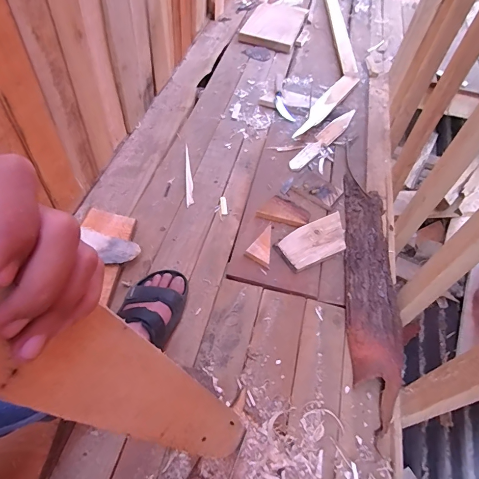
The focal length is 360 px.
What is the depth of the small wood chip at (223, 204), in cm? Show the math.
Endpoints: (222, 196), (224, 215)
Actual size: about 4.7 cm
Size in pixels = sqrt((224 - 222)^2 + (215 - 196)^2) = 19 px
Distance from the camera = focal length * actual size / size in pixels = 360 * 4.7 / 19 = 89.1 cm
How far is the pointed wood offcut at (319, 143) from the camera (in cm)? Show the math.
Endpoints: (291, 169), (355, 110)
Actual size: about 25.3 cm
Size in pixels = sqrt((355 - 291)^2 + (169 - 110)^2) = 87 px
Distance from the camera = focal length * actual size / size in pixels = 360 * 25.3 / 87 = 104.7 cm
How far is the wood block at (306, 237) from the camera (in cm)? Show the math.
Endpoints: (283, 257), (344, 229)
Actual size: about 15.0 cm
Size in pixels = sqrt((344 - 283)^2 + (257 - 229)^2) = 67 px
Distance from the camera = focal length * actual size / size in pixels = 360 * 15.0 / 67 = 80.6 cm
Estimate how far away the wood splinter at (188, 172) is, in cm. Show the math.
Endpoints: (186, 143), (188, 208)
Actual size: about 16.5 cm
Size in pixels = sqrt((188 - 186)^2 + (208 - 143)^2) = 65 px
Distance from the camera = focal length * actual size / size in pixels = 360 * 16.5 / 65 = 91.4 cm
